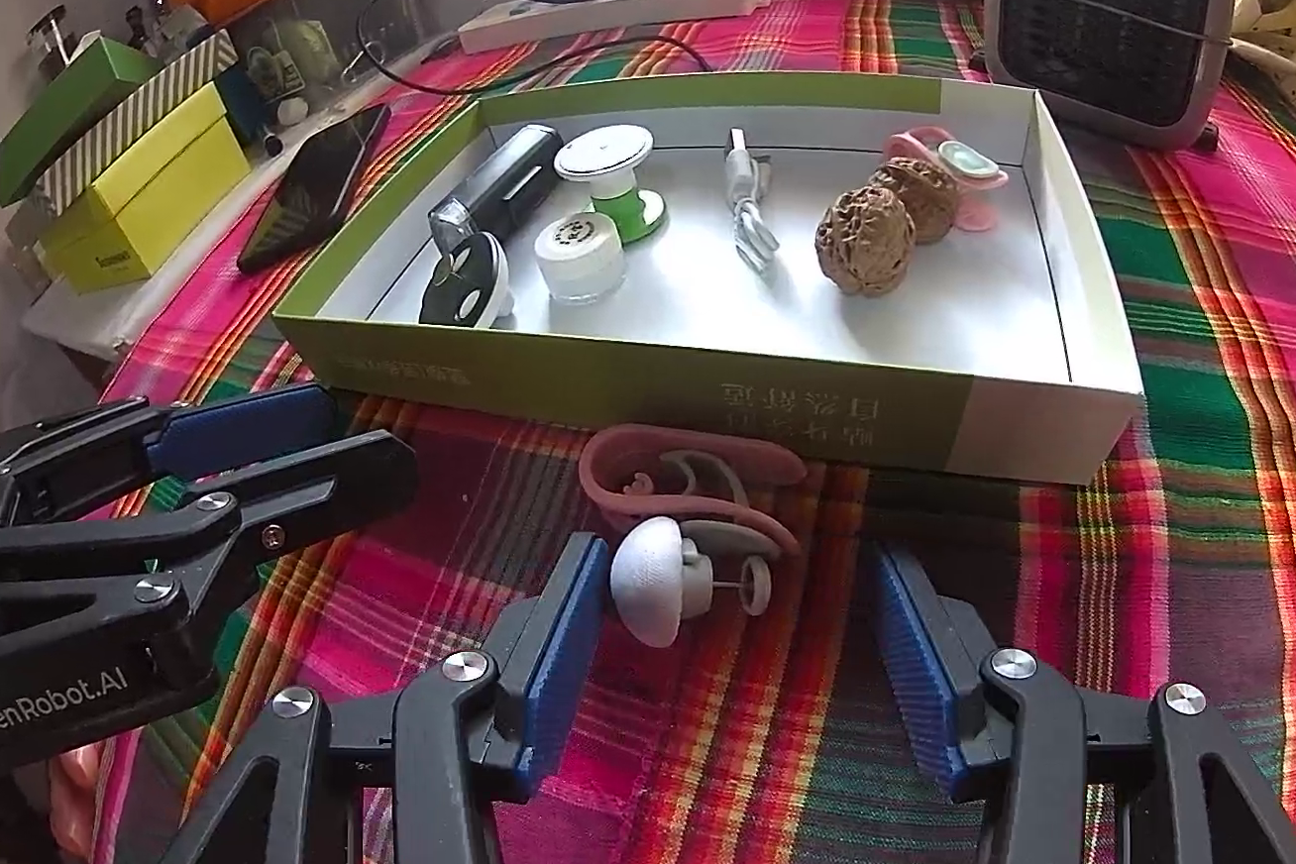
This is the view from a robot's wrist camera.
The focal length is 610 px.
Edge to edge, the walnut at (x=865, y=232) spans 3 cm.
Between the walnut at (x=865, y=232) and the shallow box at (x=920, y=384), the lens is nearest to the shallow box.
